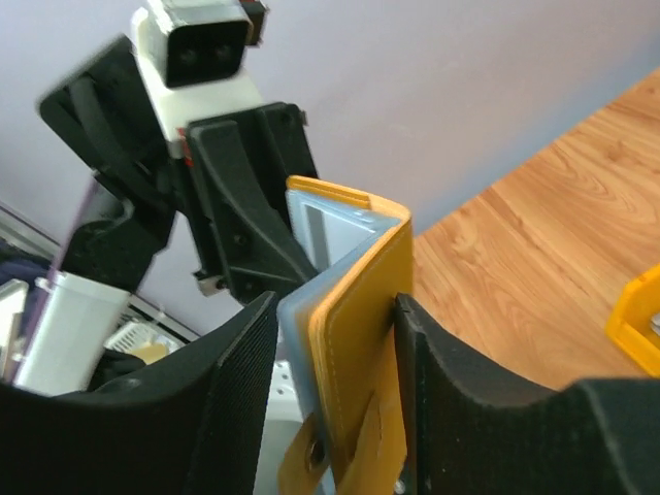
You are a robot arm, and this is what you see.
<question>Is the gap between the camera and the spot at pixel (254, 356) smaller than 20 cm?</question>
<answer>yep</answer>
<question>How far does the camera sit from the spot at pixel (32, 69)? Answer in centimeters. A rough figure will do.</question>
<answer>The range from the camera to the spot at pixel (32, 69) is 54 cm.</answer>
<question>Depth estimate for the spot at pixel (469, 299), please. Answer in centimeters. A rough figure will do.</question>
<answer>From the lens, the spot at pixel (469, 299) is about 63 cm away.</answer>
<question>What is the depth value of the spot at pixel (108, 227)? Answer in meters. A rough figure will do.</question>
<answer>The depth of the spot at pixel (108, 227) is 0.31 m.</answer>
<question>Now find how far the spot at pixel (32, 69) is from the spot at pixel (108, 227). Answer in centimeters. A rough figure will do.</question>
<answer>The distance separating the spot at pixel (108, 227) and the spot at pixel (32, 69) is roughly 36 cm.</answer>
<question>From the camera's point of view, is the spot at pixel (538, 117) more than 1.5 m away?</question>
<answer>nope</answer>
